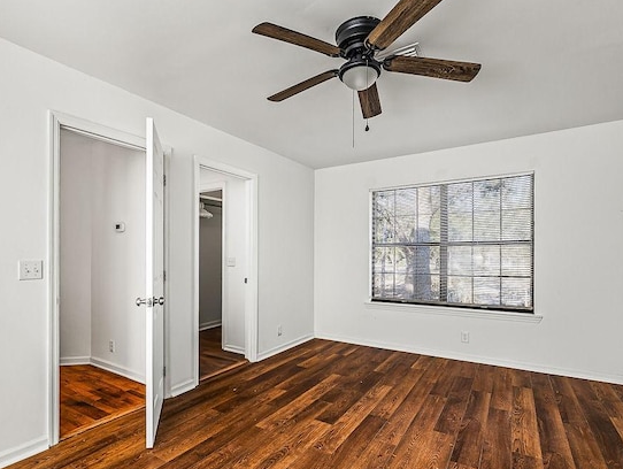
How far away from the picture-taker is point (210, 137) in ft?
11.5

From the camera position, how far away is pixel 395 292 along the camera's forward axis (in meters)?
4.66

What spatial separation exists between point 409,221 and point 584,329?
80.6 inches

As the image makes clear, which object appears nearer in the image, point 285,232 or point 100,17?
point 100,17

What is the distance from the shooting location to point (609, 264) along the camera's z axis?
3.53 metres

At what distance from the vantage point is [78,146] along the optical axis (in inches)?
148

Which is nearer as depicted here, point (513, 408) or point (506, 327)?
point (513, 408)

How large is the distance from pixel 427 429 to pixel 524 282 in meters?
2.20

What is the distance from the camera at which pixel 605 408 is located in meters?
2.91

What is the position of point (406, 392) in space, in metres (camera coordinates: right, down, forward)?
(0.83, 1.39, 3.19)

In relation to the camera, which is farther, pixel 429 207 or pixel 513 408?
pixel 429 207

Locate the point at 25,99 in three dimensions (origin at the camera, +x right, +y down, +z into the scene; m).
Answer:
(-1.73, -0.82, 2.16)

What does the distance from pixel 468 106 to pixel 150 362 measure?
311 centimetres

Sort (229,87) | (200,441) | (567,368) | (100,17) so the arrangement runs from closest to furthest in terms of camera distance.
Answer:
(100,17), (200,441), (229,87), (567,368)

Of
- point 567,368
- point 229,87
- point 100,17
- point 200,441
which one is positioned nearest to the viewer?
point 100,17

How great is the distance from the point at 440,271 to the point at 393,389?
167cm

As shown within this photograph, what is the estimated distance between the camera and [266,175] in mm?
4280

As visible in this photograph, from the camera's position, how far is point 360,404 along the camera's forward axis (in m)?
2.92

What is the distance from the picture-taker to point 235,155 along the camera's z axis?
150 inches

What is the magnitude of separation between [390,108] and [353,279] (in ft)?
7.95

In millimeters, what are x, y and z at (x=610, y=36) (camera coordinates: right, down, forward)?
(1675, -1108, 2167)

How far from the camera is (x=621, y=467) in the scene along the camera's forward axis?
6.96 feet

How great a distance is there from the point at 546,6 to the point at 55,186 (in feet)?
9.57
